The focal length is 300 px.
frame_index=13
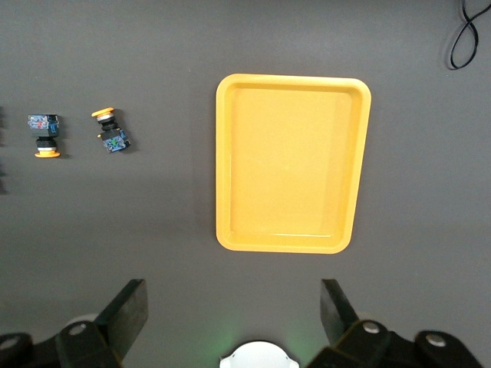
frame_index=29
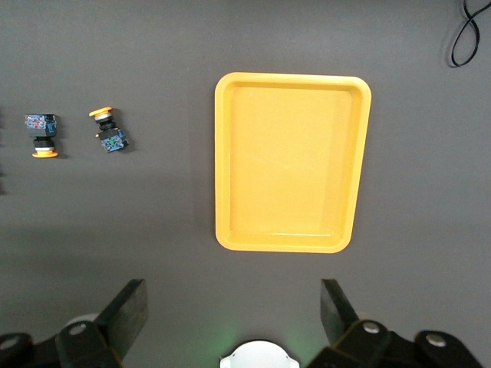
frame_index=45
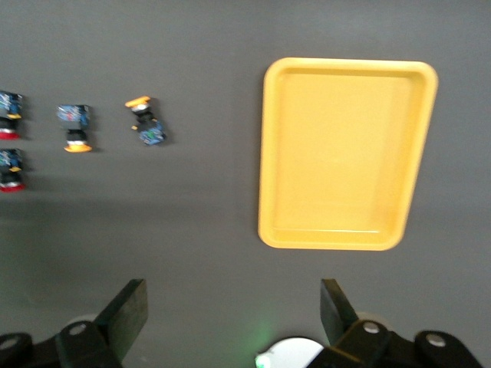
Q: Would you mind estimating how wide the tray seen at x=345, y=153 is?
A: 10.6 inches
